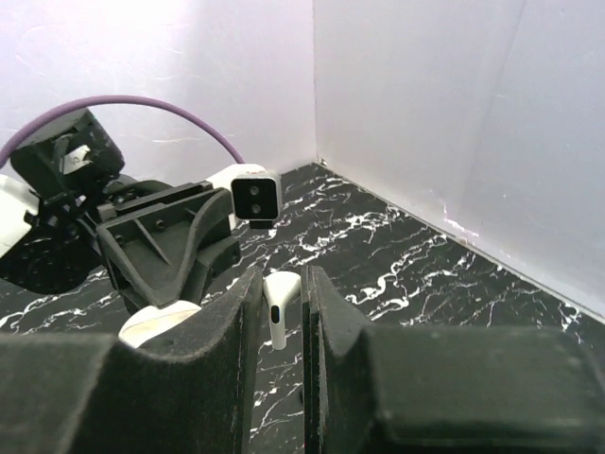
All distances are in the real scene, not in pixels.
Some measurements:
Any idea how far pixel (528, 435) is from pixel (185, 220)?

275 millimeters.

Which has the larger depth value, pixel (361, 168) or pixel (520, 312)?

Pixel (361, 168).

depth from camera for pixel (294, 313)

518 millimeters.

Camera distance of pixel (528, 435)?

28 millimeters.

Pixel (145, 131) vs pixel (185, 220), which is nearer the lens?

Pixel (185, 220).

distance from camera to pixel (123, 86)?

617 millimeters.

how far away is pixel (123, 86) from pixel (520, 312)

703 millimeters.

